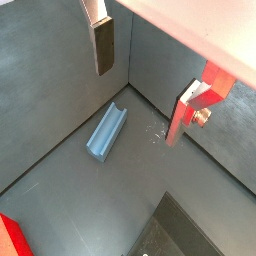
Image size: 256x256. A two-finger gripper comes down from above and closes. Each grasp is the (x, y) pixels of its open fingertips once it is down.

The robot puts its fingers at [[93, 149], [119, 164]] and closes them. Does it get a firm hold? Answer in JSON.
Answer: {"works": false, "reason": "finger_hits_object"}

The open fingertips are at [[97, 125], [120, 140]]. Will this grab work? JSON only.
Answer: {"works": true}

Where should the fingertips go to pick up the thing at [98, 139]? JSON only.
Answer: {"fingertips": [[94, 120], [124, 145]]}

